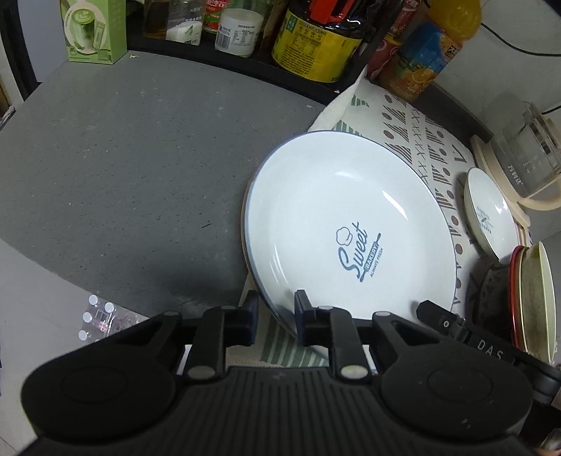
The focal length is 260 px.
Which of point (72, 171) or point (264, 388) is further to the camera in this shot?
point (72, 171)

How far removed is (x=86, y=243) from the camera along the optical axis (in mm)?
169

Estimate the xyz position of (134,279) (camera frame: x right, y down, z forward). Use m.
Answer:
(-0.109, 0.033, 0.175)

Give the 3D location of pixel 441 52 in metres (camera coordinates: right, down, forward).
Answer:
(0.247, -0.277, 0.264)

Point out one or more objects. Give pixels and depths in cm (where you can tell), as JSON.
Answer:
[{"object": "green box", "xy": [94, 31]}, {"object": "grey counter", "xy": [122, 175], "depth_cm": 19.8}, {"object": "patterned cloth", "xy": [414, 140], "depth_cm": 33.7}, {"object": "large white plate", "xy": [344, 224], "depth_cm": 21.1}]

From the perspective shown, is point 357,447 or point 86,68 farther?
point 86,68

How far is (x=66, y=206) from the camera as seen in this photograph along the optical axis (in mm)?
172

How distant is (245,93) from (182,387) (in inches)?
11.72

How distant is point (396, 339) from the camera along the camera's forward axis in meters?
0.07

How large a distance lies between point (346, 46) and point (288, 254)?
0.789 feet

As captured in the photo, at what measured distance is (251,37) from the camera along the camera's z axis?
0.834 feet

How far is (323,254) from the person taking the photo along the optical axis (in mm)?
197

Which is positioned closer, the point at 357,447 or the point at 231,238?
the point at 357,447

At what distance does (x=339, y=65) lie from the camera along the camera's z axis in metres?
0.26

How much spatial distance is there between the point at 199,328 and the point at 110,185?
177mm

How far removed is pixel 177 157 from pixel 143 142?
0.04m

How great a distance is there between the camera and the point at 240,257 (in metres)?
0.20

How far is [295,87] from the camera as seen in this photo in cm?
28.7
